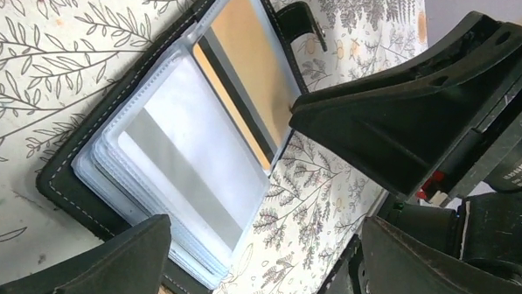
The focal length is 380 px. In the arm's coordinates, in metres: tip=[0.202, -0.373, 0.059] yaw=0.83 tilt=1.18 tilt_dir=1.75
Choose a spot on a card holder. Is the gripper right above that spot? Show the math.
Card holder: pixel (60, 184)
Where the gripper would land: (196, 213)
Offset right in the picture ≈ -0.058 m
Offset up in the picture ≈ 0.017 m
Picture right, in the arm's axes = (cos(yaw), sin(yaw)) = (cos(0.83), sin(0.83)) = (0.675, 0.738)
Picture up, in the arm's axes = (-sin(yaw), cos(yaw)) = (-0.738, 0.675)
Move = offset right × picture right + offset up × picture up = -0.058 × (0.675, 0.738) + 0.017 × (-0.738, 0.675) = (-0.052, -0.031) m
Goal = tip + move = (0.202, -0.373) + (-0.052, -0.031) = (0.150, -0.404) m
Length of the move = √((-0.052)² + (-0.031)²) = 0.061 m
Lined up (within 0.02 m)? 0.061 ≥ 0.02, so no
